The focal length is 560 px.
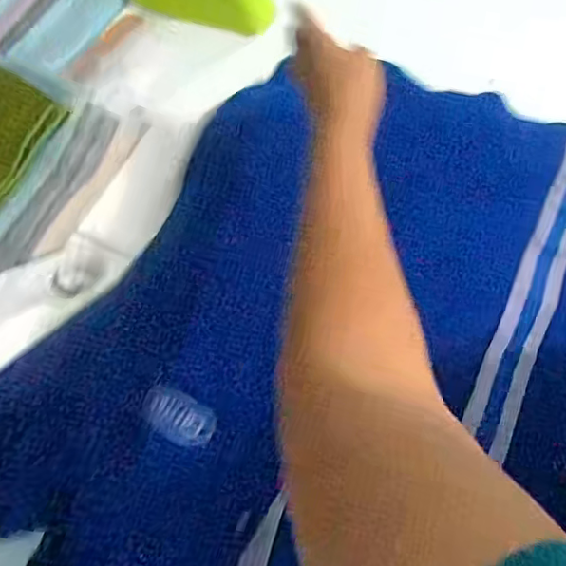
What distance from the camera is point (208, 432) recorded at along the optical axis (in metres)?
0.542

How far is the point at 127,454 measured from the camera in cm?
55.1

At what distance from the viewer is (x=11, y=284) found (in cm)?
62.0

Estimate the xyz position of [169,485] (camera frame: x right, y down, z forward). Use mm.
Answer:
(-88, 166, 543)

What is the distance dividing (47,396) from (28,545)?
126 millimetres

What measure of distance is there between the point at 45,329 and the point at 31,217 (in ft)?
0.380

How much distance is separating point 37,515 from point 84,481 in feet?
0.135

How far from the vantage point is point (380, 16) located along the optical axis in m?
0.920

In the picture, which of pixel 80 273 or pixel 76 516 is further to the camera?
pixel 80 273

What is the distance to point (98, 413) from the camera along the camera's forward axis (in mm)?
557

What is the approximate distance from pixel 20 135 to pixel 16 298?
0.548ft

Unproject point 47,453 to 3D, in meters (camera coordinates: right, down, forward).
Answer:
(-0.190, 0.137, 0.557)

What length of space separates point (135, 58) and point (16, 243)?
0.302 meters

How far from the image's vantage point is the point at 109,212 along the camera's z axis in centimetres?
68.8

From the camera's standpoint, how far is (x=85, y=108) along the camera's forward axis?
0.654m

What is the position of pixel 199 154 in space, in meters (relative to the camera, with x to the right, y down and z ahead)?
(-0.087, -0.148, 0.636)

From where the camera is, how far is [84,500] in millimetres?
551

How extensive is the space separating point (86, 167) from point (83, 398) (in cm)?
25.8

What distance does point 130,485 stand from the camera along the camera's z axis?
1.799ft
